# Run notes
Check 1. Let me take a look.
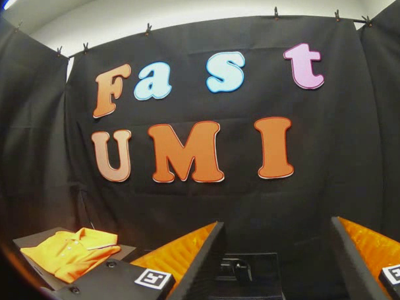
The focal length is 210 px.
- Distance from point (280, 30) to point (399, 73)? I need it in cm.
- Approx. 71 cm.
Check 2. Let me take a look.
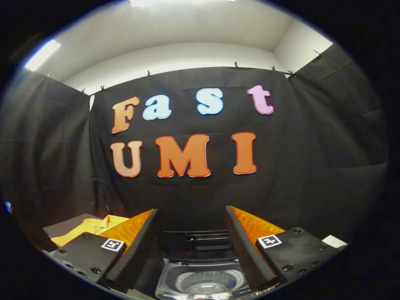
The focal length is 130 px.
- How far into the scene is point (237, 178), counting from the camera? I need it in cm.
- Approx. 87 cm.
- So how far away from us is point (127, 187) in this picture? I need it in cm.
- Approx. 92 cm.
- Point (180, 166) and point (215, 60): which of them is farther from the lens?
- Point (215, 60).
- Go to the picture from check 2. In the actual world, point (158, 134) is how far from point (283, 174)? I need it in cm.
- Approx. 98 cm.
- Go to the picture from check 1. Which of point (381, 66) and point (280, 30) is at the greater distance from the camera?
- Point (280, 30).
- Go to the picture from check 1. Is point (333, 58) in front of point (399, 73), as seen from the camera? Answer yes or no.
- No.
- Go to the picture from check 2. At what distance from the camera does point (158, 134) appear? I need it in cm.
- Approx. 92 cm.
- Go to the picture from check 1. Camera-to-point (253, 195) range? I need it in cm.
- Approx. 95 cm.
